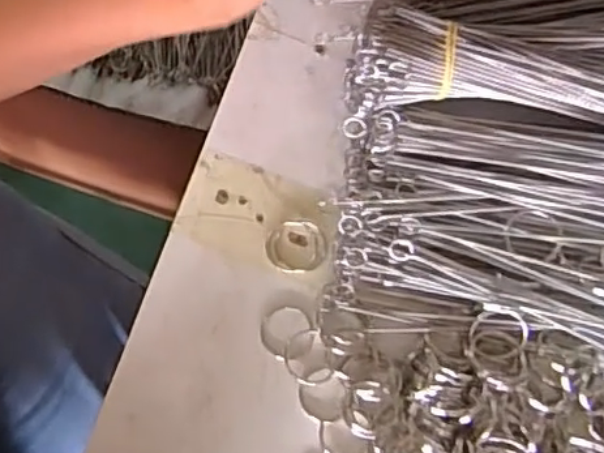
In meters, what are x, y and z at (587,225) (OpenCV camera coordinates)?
(0.126, -0.001, 0.356)

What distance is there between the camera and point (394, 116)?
0.35m

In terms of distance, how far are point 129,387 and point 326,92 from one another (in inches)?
6.86

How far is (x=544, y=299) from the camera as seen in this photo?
1.137ft

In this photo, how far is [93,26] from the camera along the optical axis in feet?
1.05

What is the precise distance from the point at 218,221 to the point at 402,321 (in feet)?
0.32

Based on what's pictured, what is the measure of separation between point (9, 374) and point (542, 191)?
0.925 feet

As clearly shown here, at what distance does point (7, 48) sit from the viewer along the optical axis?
0.32 meters

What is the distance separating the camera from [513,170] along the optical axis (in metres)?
0.35

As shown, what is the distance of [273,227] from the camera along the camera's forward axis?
35.4 centimetres

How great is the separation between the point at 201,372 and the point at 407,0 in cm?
19.8

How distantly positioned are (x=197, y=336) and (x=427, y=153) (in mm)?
137

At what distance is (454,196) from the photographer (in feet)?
1.16

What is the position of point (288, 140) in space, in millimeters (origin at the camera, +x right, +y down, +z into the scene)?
(-8, -43, 369)

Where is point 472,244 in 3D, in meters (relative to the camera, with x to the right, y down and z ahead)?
(0.075, 0.008, 0.351)

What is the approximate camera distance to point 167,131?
64.2 cm

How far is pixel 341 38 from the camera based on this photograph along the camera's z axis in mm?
375

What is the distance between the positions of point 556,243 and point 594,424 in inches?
3.18
